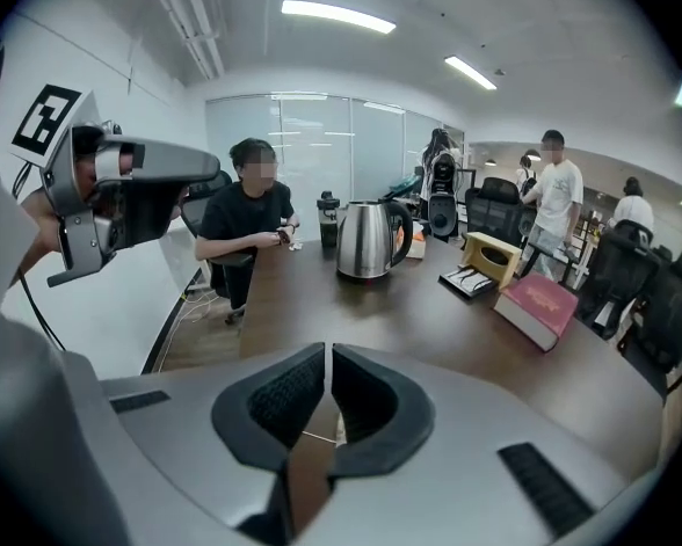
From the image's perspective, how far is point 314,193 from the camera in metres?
2.623

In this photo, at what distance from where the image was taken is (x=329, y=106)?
2.029 metres

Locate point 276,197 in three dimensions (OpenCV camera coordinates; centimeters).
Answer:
(-37.7, -44.2, 93.4)

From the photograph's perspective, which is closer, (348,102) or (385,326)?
(385,326)

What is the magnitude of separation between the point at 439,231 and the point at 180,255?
2.902 m

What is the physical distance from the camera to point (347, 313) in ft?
1.227

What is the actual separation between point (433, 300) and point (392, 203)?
25.9cm

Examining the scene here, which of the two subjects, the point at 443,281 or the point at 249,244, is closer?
the point at 443,281

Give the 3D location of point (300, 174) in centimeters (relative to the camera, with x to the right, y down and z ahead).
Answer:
(-60.5, -151.4, 240.8)

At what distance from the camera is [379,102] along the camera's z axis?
2208 mm

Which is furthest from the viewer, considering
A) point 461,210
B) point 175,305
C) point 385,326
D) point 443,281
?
point 461,210

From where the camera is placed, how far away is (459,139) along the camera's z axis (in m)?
3.086

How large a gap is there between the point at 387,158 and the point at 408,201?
1170mm

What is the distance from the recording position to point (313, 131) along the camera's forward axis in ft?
7.073

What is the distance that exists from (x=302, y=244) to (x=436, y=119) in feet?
14.037

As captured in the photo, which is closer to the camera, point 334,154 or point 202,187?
point 202,187

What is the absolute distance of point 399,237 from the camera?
606 mm

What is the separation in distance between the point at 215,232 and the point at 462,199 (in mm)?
2448

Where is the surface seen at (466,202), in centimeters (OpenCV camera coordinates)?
(103.0, -55.4, 119.8)

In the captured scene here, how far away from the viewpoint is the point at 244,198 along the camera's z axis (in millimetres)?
773

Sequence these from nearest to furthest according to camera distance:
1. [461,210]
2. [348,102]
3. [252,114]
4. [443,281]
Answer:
[443,281], [252,114], [348,102], [461,210]

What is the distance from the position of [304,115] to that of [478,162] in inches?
165.23

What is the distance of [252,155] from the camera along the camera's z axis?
61.1cm
